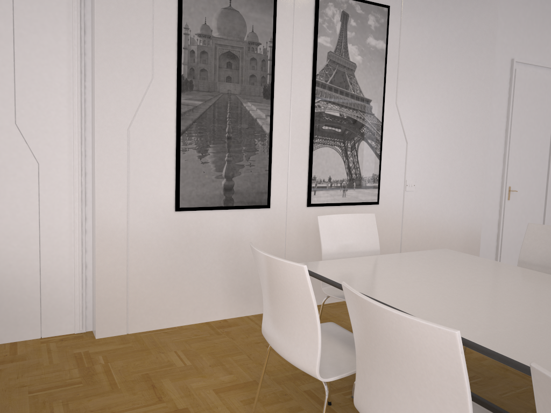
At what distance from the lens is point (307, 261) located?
4.10 m

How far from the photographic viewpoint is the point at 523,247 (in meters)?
3.14

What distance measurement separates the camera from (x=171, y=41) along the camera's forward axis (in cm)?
336

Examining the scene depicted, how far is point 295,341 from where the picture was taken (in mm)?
1957

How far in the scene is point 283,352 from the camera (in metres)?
2.02

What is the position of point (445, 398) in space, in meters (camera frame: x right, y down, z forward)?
(0.45, 0.54, 1.27)

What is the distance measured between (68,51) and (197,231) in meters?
1.52

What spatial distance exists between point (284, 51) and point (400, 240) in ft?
6.90

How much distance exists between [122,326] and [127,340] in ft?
0.41

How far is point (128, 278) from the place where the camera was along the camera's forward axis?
3.39 meters

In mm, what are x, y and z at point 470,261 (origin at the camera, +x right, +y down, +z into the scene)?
(1168, 391, 2865)

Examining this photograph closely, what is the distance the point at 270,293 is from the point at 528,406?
5.44 feet

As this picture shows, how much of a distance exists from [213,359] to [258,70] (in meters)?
2.13

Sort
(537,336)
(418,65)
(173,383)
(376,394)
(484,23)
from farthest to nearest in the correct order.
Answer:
(484,23)
(418,65)
(173,383)
(537,336)
(376,394)

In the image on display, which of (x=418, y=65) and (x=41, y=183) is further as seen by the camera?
(x=418, y=65)

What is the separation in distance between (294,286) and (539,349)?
34.2 inches

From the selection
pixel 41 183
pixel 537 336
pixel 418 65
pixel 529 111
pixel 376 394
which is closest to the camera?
pixel 376 394

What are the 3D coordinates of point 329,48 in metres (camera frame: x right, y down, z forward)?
(0.45, -1.23, 3.97)

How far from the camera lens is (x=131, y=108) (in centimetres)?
327

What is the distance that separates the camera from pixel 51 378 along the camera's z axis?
2744mm

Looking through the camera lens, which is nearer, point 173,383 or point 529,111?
point 173,383

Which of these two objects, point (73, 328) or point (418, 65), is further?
point (418, 65)

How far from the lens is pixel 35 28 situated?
3090mm
